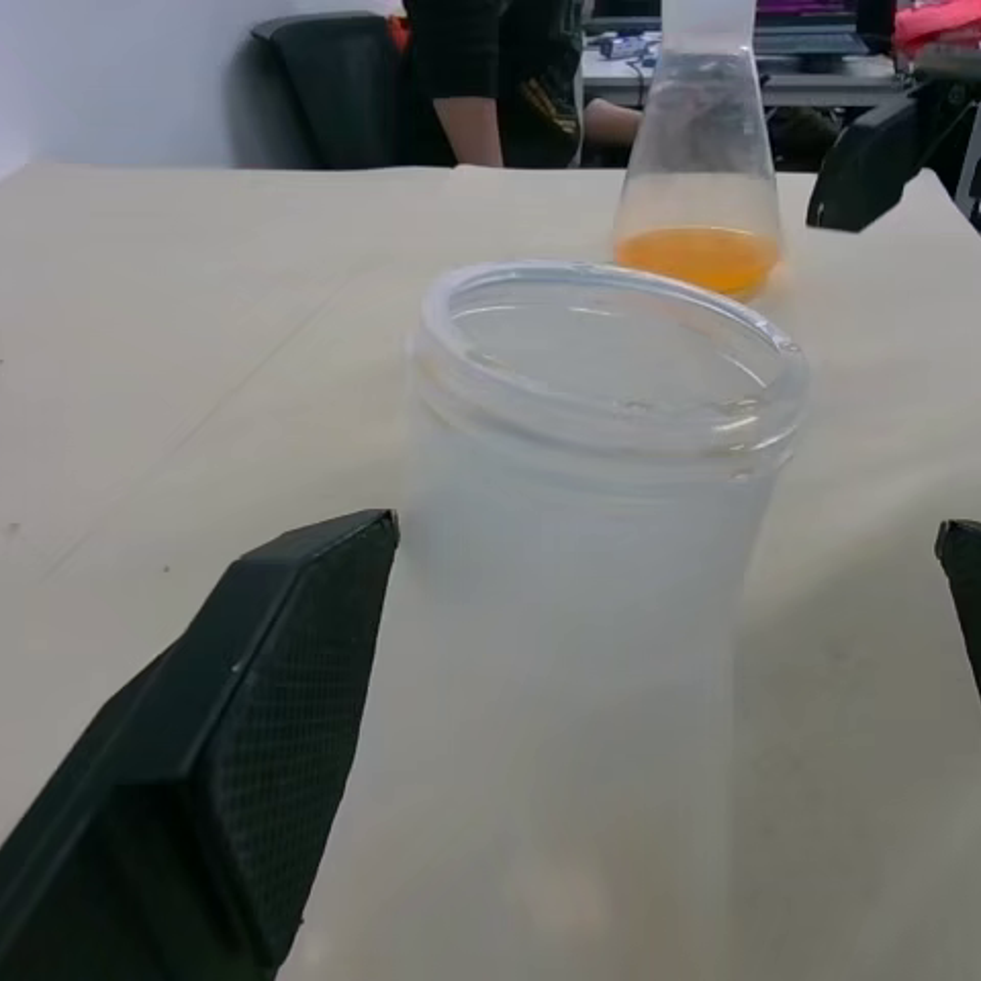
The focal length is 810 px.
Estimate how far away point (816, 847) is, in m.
0.172
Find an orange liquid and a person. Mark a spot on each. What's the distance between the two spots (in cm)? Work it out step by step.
Orange liquid: pixel (699, 248), depth ≈ 38.0 cm
Person: pixel (487, 78), depth ≈ 91.0 cm
Offset across the image ≈ 40.2 cm
Depth offset = 91.0 − 38.0 = 53.0 cm
Total distance = √(offset across the image² + depth offset²) = √(40.2² + 53.0²) = 66.5 cm
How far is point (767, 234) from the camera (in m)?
0.387
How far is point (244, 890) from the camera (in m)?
0.061
